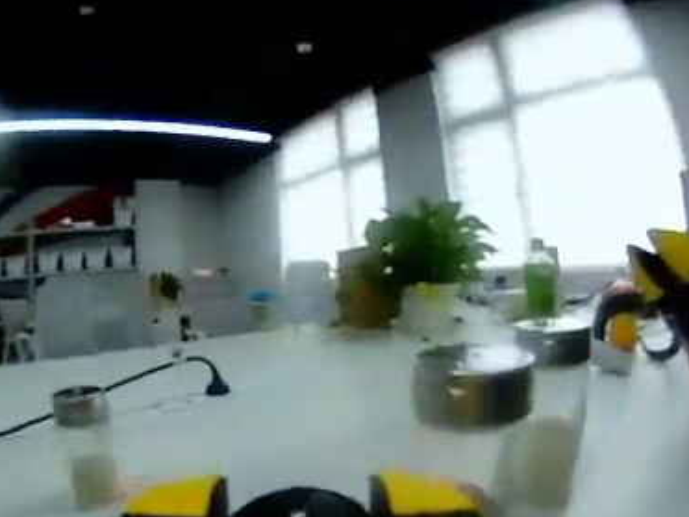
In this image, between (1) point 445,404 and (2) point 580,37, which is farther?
(2) point 580,37

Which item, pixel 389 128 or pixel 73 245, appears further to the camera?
pixel 73 245

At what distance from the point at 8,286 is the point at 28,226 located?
31.84 inches

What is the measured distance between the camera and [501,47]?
241.0 cm

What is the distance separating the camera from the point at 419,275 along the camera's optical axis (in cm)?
100.7

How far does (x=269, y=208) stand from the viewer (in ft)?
15.693

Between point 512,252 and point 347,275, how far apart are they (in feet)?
5.730

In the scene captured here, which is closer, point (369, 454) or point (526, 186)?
point (369, 454)

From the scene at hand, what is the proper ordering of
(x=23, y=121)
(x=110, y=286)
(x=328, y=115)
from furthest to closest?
(x=328, y=115), (x=23, y=121), (x=110, y=286)

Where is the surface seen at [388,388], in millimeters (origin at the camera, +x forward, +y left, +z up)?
(521, -64, -180)

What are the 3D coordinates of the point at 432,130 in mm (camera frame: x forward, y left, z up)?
(2961, -720, 1037)

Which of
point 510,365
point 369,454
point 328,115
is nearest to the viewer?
point 510,365

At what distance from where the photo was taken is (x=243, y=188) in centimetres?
527.8

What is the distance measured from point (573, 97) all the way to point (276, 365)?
2509 mm

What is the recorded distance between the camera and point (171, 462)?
0.291 m

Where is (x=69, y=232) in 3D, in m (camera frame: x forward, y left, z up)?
(4.065, 3.497, 0.444)

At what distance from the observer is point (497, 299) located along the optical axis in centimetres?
121.3

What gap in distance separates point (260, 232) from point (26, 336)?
3.284m

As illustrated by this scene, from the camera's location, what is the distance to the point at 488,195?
103.92 inches

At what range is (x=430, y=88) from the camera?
293.4 centimetres

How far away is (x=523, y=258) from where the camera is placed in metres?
2.444

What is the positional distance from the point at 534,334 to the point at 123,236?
17.698ft

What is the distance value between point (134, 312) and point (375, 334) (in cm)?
92.2
